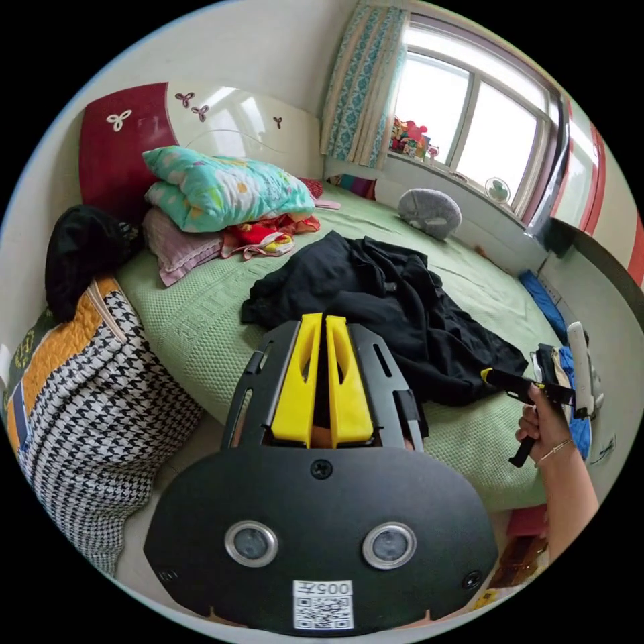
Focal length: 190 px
Input: Which one's nearer, the point at (270, 321) or the point at (453, 284)?
Output: The point at (270, 321)
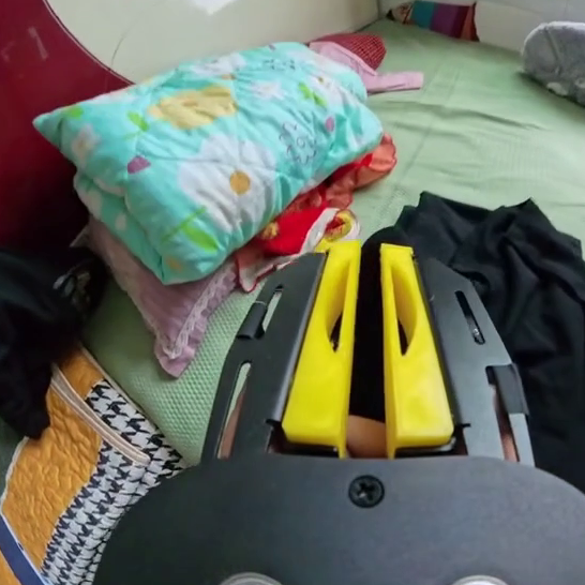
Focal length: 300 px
Input: Which one's nearer, the point at (438, 144) or the point at (183, 134)?
Output: The point at (183, 134)
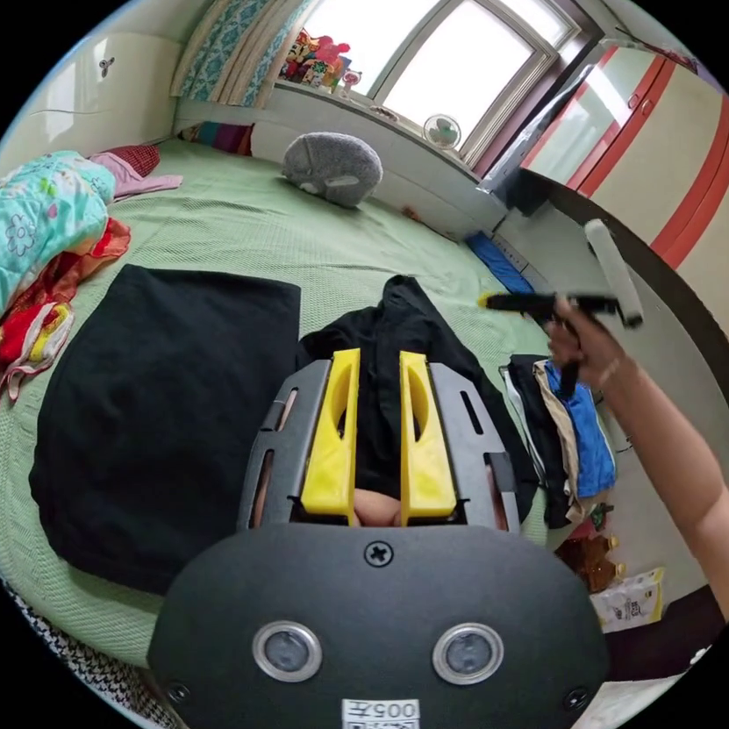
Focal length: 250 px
Input: Which one's nearer, the point at (207, 530) or the point at (232, 239)?
Output: The point at (207, 530)
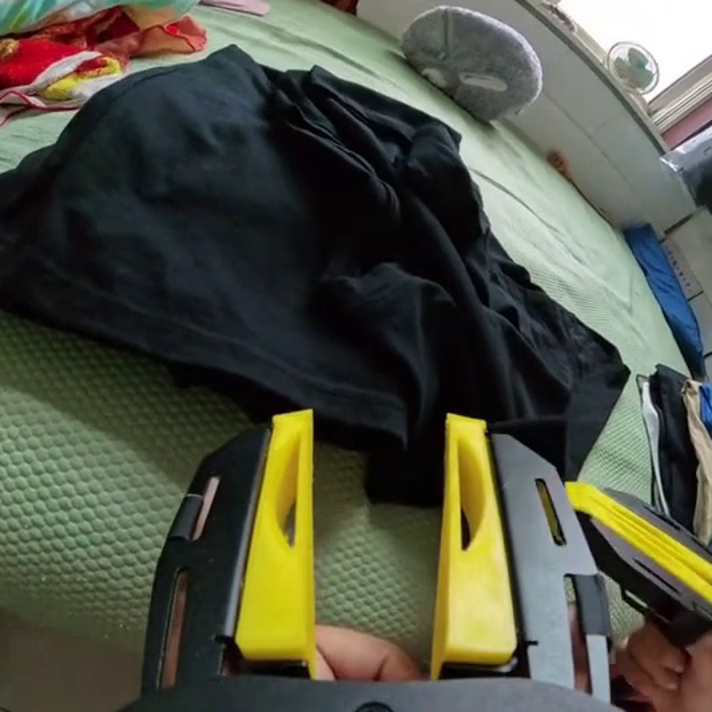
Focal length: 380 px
Input: Which one's nearer, the point at (289, 234) or the point at (143, 593)?
Output: The point at (143, 593)
